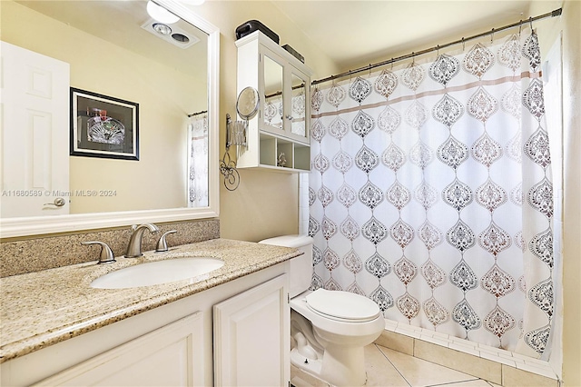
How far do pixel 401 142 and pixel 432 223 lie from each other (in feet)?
1.89

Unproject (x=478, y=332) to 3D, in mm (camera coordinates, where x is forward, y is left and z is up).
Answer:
(1656, -1160, -853)

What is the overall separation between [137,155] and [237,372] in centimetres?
92

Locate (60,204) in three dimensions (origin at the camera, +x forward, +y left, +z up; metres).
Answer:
(0.92, 0.79, -0.04)

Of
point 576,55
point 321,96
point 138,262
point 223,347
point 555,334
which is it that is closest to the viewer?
point 223,347

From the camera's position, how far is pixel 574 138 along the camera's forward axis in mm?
1257

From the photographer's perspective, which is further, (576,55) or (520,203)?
(520,203)

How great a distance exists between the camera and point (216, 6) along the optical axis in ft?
4.83

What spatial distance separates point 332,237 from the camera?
210 cm

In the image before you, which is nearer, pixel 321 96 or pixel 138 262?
pixel 138 262

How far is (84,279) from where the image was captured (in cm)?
78

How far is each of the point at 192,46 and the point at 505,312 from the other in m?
2.28

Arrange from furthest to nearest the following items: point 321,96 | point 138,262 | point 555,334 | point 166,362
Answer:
point 321,96 → point 555,334 → point 138,262 → point 166,362

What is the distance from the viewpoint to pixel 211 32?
141 cm

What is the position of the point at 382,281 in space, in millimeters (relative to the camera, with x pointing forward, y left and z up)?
(1935, -663, -630)

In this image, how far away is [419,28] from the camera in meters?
2.18

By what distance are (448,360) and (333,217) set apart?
45.0 inches

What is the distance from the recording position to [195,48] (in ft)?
4.48

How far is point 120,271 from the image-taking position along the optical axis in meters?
0.91

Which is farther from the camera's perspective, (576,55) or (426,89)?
(426,89)

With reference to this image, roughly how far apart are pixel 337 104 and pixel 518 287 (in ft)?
5.36

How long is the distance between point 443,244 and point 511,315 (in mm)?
513

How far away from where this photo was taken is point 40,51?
0.89m
